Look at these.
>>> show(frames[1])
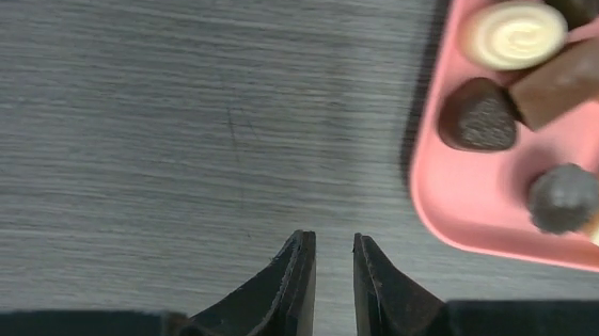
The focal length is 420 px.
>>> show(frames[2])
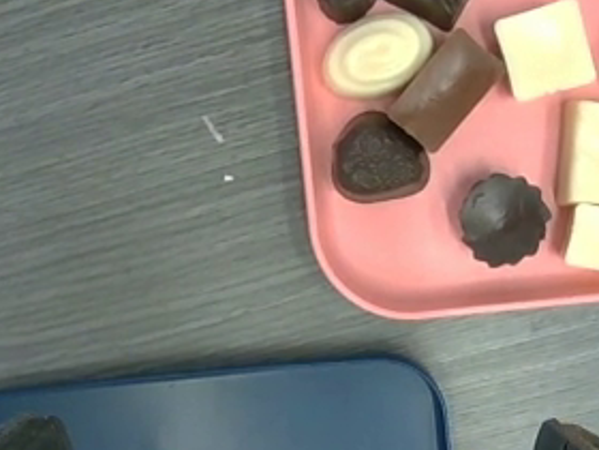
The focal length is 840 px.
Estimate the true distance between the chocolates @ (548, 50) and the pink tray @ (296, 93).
Looks like 3.2 inches.
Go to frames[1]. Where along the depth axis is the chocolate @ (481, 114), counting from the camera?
6.3 inches, roughly.
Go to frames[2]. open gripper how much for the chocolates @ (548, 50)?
I'd estimate 1.1 inches.
